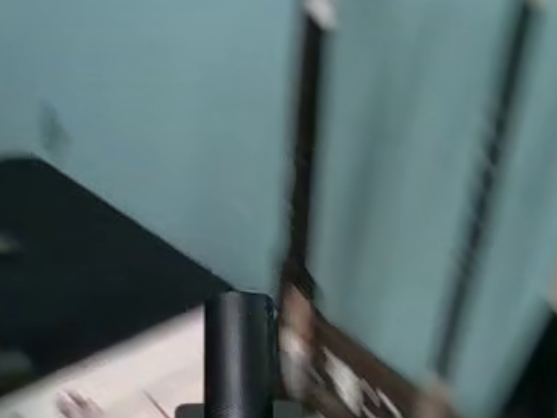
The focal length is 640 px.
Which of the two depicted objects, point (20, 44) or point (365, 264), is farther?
point (20, 44)

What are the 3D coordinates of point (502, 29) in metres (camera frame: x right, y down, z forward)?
(0.113, -0.091, 0.340)

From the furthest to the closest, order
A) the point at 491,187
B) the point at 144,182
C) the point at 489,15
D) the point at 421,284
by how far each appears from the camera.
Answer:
the point at 144,182
the point at 421,284
the point at 489,15
the point at 491,187

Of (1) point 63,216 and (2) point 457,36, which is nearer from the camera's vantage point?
(2) point 457,36

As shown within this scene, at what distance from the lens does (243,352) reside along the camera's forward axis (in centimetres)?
16.5

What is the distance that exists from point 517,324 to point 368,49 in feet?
0.606

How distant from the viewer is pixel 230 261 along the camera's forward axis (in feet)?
1.846

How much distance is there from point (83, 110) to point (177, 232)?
7.18 inches

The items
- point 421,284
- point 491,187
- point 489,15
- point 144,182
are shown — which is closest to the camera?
point 491,187

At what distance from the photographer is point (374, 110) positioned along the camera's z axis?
410 millimetres

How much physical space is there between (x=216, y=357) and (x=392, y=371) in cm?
17.1

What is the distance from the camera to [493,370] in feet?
1.312

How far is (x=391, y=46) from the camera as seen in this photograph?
1.273 ft

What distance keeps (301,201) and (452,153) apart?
12.4 cm

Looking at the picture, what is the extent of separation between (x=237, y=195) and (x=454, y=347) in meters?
0.292

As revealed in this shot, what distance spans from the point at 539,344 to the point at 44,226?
0.532 metres

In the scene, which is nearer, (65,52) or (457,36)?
(457,36)

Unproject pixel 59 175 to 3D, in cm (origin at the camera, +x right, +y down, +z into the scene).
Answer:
(-26.3, -4.0, 74.2)

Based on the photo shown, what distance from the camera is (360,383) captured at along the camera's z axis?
33.3 centimetres

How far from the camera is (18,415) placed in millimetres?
408

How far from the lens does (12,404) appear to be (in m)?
0.416

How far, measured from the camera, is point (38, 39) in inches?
27.54

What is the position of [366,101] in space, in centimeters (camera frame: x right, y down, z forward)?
(5.5, -6.8, 41.2)
